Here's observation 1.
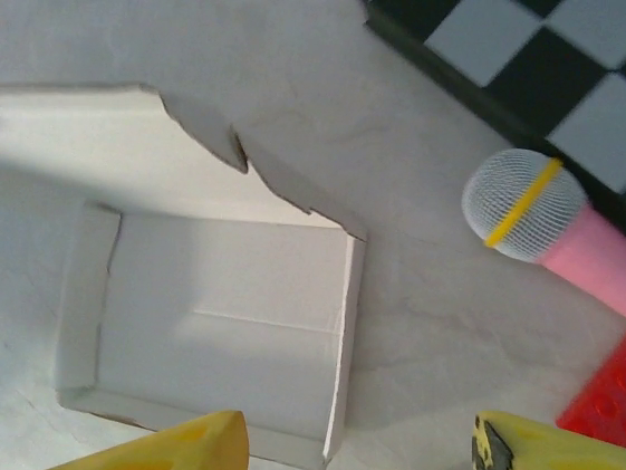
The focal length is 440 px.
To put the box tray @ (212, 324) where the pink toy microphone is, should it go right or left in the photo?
right

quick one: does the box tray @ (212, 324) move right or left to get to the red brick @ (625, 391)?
right

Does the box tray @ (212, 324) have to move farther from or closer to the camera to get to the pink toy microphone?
closer

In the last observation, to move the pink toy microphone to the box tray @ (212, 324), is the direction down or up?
down

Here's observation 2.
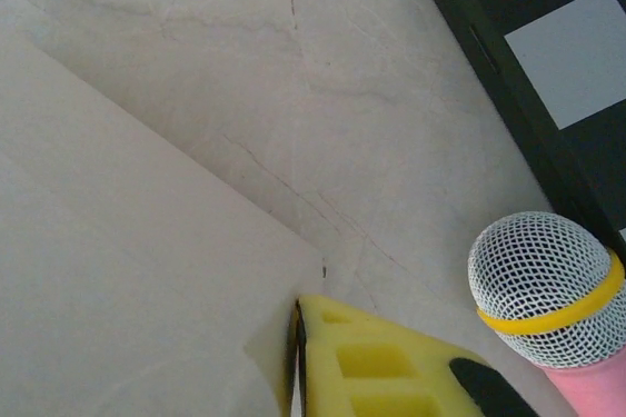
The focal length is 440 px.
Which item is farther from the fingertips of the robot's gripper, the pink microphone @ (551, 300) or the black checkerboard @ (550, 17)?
black checkerboard

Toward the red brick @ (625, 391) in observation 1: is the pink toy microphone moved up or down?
down

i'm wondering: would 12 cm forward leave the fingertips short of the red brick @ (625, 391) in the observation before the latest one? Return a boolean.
false

